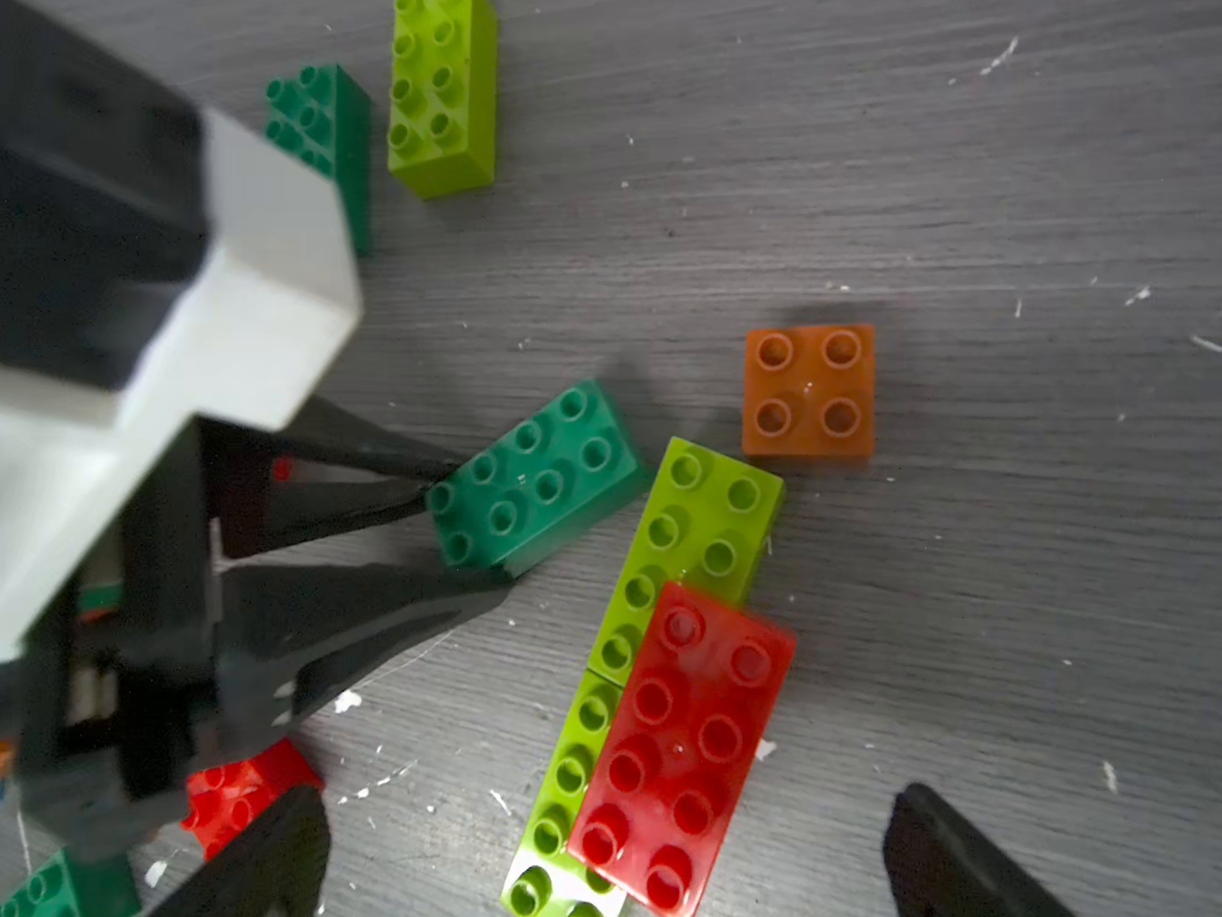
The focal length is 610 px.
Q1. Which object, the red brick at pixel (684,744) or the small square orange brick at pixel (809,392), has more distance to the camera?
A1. The small square orange brick.

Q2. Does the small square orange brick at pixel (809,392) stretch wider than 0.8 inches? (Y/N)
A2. Y.

